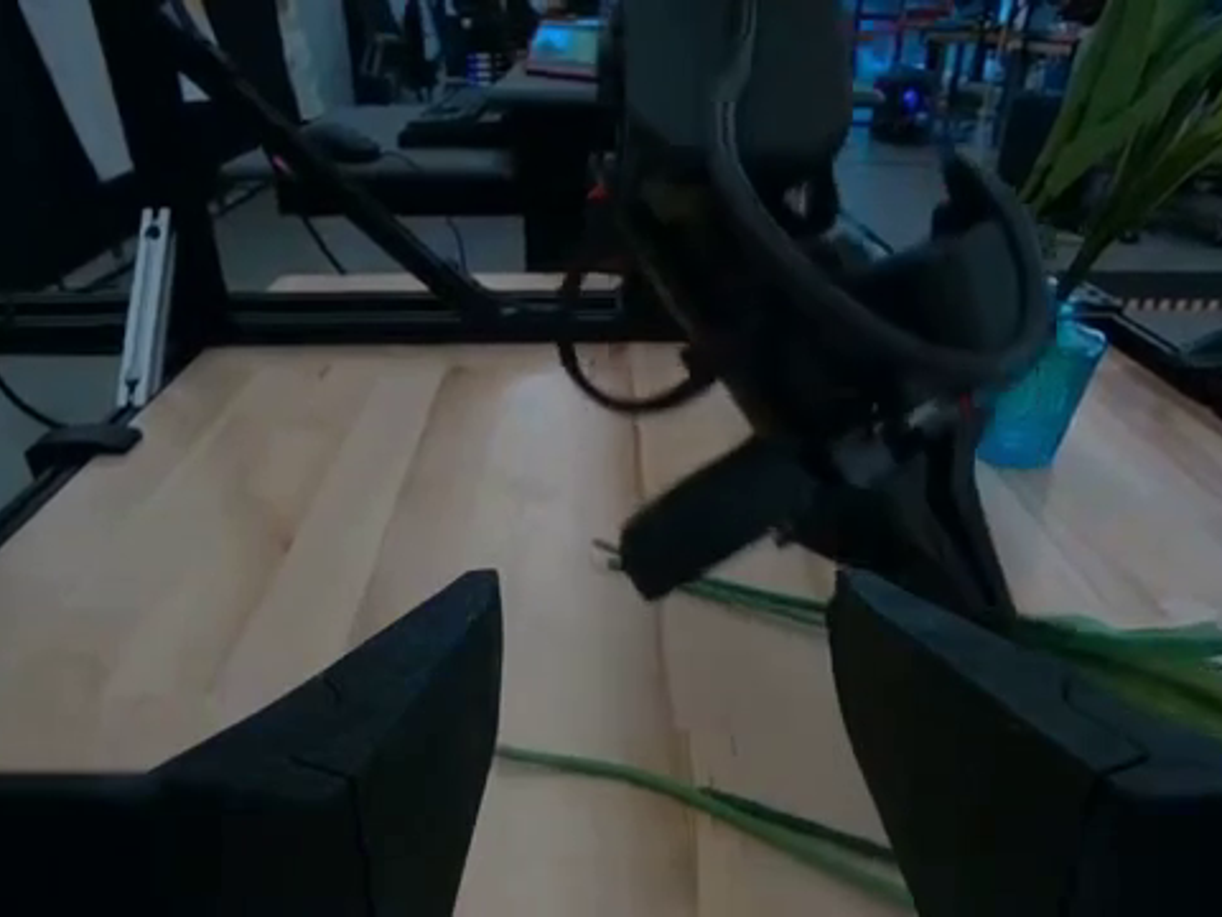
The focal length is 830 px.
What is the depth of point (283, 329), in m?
0.650
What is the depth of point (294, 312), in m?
0.669
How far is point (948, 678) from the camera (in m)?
0.076
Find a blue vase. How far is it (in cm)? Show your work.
Pixel: (1032, 416)
Edges: (1006, 466), (1077, 322)
Size in the image = √((1077 - 1006)² + (466 - 322)²) = 161 px
Real size ≈ 8.8 cm
Depth = focal length × real size / size in the image = 830 × 8.8 / 161 = 45.4 cm
